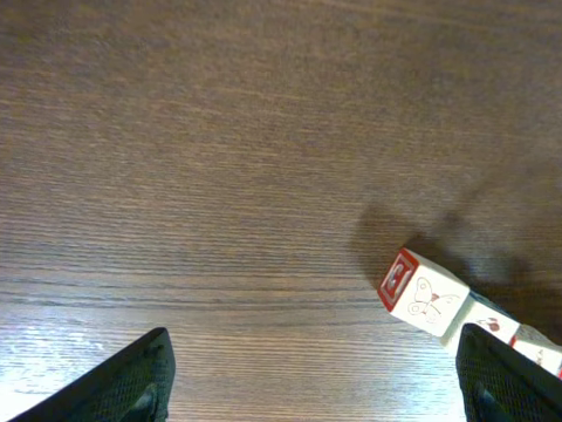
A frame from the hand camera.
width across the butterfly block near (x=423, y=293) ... 3.9 centimetres.
